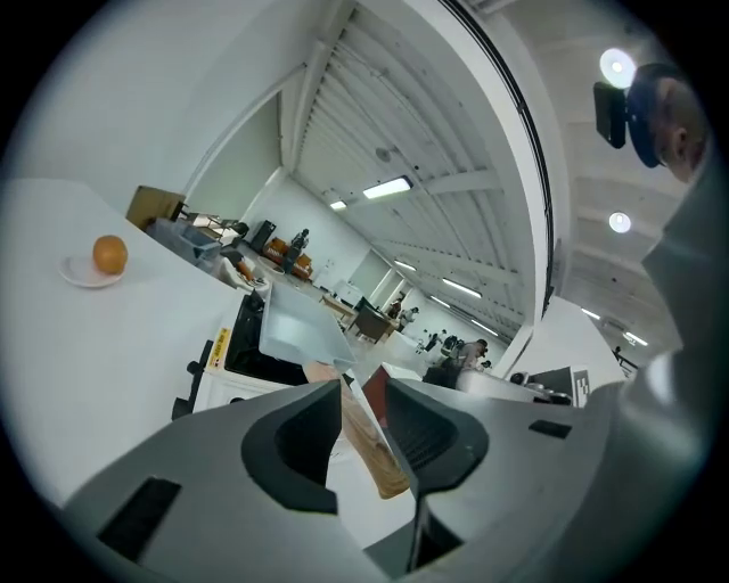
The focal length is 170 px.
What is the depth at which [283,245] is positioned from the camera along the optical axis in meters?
5.087

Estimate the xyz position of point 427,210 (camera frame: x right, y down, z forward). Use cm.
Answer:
(107.0, -136.7, 265.2)

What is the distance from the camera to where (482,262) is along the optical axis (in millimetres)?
2868

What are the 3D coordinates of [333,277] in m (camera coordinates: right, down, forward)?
(-1.071, -0.460, 5.806)

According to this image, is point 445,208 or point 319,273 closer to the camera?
point 445,208

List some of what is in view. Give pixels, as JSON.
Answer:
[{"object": "handle", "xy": [370, 438]}]

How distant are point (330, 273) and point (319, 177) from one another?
9.939 ft

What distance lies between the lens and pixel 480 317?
203.81 inches

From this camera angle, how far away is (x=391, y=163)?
2120 mm

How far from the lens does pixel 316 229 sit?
525.8cm

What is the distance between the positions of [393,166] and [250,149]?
2184mm

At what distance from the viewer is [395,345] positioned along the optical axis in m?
4.841

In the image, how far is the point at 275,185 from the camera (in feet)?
13.674

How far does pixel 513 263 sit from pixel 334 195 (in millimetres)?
4756

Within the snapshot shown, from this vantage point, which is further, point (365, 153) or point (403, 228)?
point (403, 228)

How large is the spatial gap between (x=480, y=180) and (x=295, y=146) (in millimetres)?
3363

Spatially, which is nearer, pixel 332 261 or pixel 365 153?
pixel 365 153

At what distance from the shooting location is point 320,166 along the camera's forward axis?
3.487 metres
